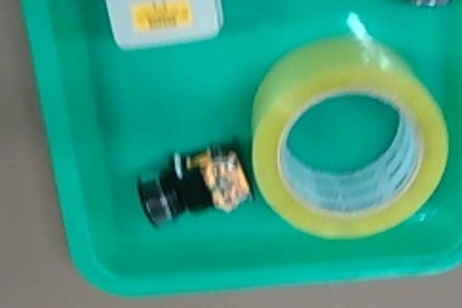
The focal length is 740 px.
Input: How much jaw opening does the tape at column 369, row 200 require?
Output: Best guess: 10.9 cm.
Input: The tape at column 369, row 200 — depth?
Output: Looks like 44.3 cm.
